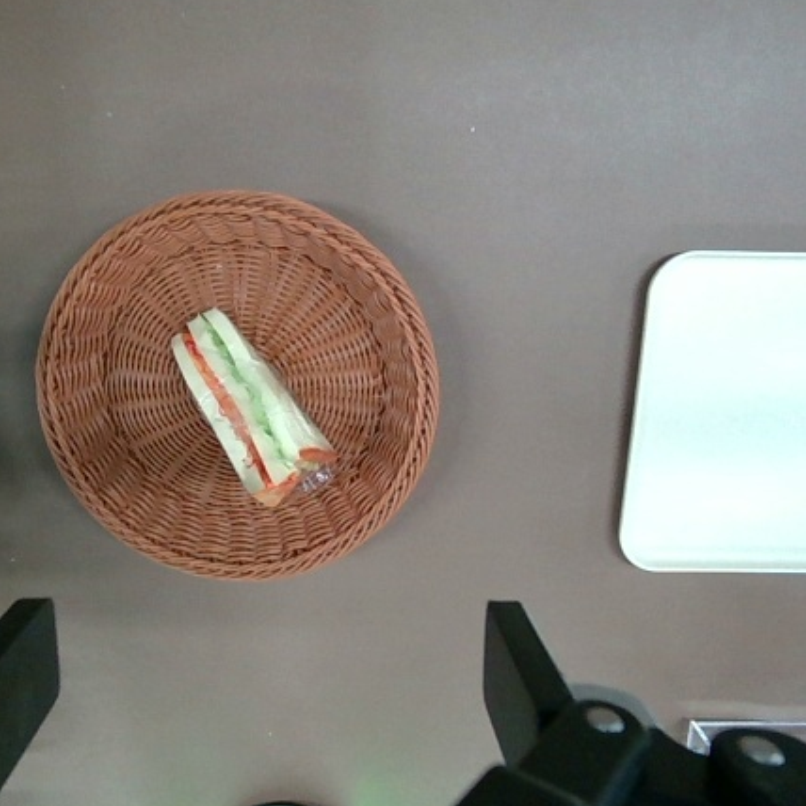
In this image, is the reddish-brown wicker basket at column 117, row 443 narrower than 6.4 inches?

No.

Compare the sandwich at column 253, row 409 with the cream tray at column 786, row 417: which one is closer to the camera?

the sandwich

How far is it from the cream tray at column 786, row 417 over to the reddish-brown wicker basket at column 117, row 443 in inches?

I get 21.0 inches.

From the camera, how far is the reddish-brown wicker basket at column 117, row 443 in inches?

Around 22.9 inches.

